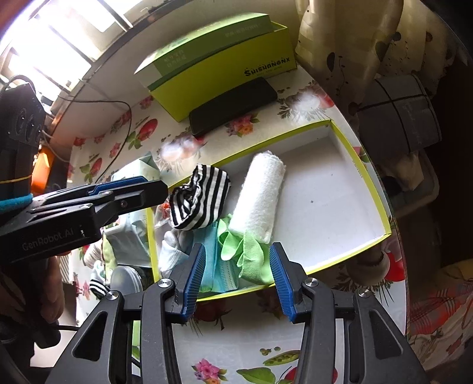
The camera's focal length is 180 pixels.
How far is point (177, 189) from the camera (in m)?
0.220
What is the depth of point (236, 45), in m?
0.218
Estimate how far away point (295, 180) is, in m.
0.212
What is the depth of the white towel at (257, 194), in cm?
19.9
